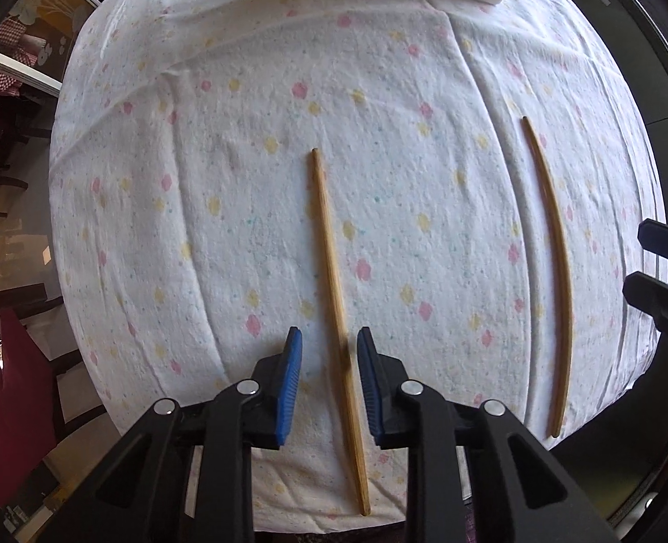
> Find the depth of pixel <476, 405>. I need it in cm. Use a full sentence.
From the lens, pixel <476, 405> is about 13.8 cm away.
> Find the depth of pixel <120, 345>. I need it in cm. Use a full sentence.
From the lens, pixel <120, 345> is about 13.5 cm away.
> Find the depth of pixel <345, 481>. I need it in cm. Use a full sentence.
From the lens, pixel <345, 481> is about 14.3 cm away.
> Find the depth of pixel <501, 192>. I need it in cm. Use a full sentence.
From the lens, pixel <501, 192> is about 12.4 cm away.
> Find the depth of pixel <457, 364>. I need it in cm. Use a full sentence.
From the lens, pixel <457, 364> is about 13.5 cm away.
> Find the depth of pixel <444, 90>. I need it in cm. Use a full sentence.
From the lens, pixel <444, 90> is about 11.8 cm away.
